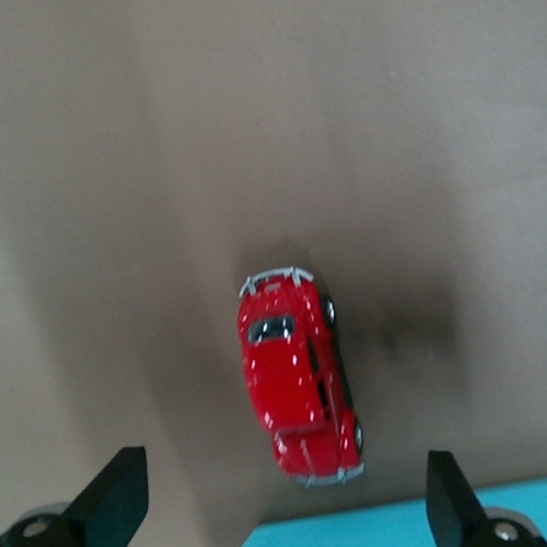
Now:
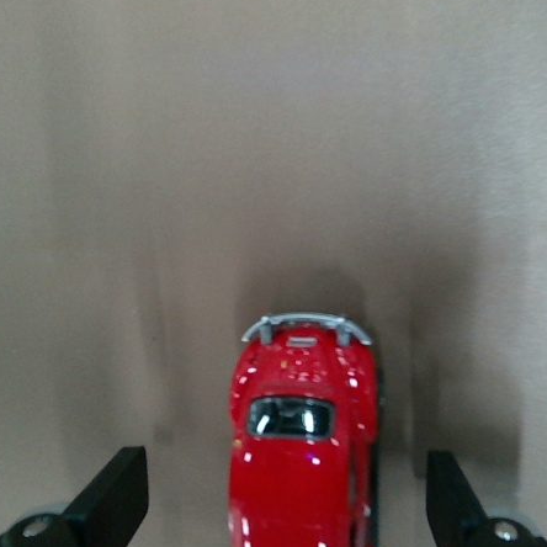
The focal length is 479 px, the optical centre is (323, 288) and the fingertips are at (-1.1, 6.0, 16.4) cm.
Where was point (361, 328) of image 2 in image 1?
[306, 270]
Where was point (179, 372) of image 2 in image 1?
[206, 327]
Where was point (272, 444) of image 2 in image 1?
[265, 345]
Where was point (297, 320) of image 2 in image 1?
[268, 275]
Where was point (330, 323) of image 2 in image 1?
[287, 273]
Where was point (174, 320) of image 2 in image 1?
[196, 294]
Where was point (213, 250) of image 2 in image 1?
[211, 243]
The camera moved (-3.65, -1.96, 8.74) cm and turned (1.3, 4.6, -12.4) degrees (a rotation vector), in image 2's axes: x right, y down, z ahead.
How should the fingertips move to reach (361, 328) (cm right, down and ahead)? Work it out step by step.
In image 1: (306, 270)
Lens distortion: small
Without the rotation = (306, 270) rotated by (-1.3, -4.6, 12.4) degrees = (271, 273)
Shift in x = 271 − 361 = -90 px
Pixels from centre = 271 − 323 = -52 px
Depth = (focal length × move right − pixels from centre × move ahead) ÷ shift = (479 × (-3.65) − (-52) × 8.74) ÷ (-90) = (-1748.35 − (-454.48)) ÷ (-90) = -1293.87 ÷ (-90) = 14.4 cm
Right of the camera = (x − centre x) × depth ÷ focal length = (361 − 323) × 14.4 ÷ 479 = 1.1 cm
Down from the camera = (y − centre y) × depth ÷ focal length = (328 − 288) × 14.4 ÷ 479 = 1.2 cm
From the fingertips = (right, down, depth) − fingertips = (1.1, 1.2, 14.4) − (-1.1, 6.0, 16.4) = (2.2, -4.8, -2.0) cm
Would the fingertips close on that exact spot? no
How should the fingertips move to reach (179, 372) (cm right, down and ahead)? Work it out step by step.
In image 1: (206, 327)
Lens distortion: small
Without the rotation = (206, 327) rotated by (-1.3, -4.6, 12.4) degrees = (157, 308)
Shift in y = 308 − 372 = -64 px
Pixels from centre = 308 − 288 = 20 px
Depth = (focal length × move down − pixels from centre × move ahead) ÷ shift = (479 × (-1.96) − 20 × 8.74) ÷ (-64) = (-938.84 − 174.8) ÷ (-64) = -1113.64 ÷ (-64) = 17.4 cm
Right of the camera = (x − centre x) × depth ÷ focal length = (179 − 323) × 17.4 ÷ 479 = -5.2 cm
Down from the camera = (y − centre y) × depth ÷ focal length = (372 − 288) × 17.4 ÷ 479 = 3.1 cm
From the fingertips = (right, down, depth) − fingertips = (-5.2, 3.1, 17.4) − (-1.1, 6.0, 16.4) = (-4.1, -2.9, 1.0) cm
Would the fingertips close on that exact spot? no
